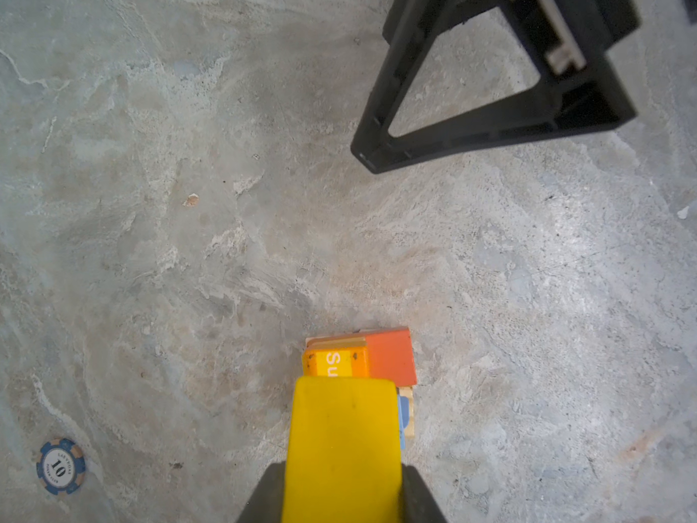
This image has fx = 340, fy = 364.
### Which is the far one, the spot at (639,475) or the spot at (133,34)?
The spot at (133,34).

### What's the range from the camera to the spot at (296,243)?
Approx. 230 millimetres.

### How far is the spot at (121,403) from where the picture was taken?
Approx. 238 millimetres.

### distance from camera to the spot at (43,440)?
Approx. 244 millimetres.

### What's the straight distance from the spot at (121,403) over to the spot at (43,440)?
Approx. 75 millimetres.

### What distance is the spot at (217,454) from the camera at?
Approx. 228 millimetres.

### I'd like the distance from the camera to the spot at (184,457).
Approx. 230 millimetres.

